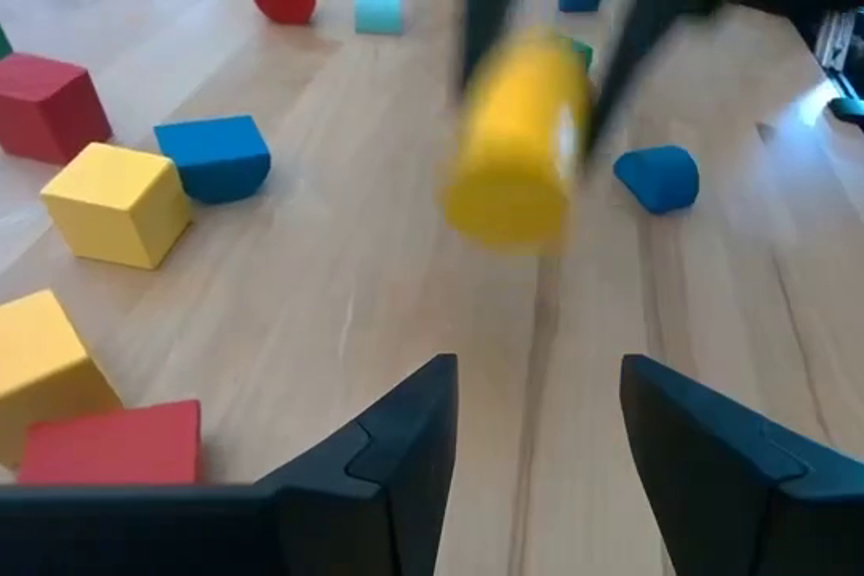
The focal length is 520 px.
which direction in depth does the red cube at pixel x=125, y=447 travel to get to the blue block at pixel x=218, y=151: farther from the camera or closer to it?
farther
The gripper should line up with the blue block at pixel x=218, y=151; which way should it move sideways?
left
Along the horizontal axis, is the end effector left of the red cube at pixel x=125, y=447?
no
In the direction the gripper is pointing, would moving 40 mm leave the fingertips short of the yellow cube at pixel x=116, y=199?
yes
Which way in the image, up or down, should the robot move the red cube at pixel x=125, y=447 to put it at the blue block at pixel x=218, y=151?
up
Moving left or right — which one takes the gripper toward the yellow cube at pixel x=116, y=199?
left
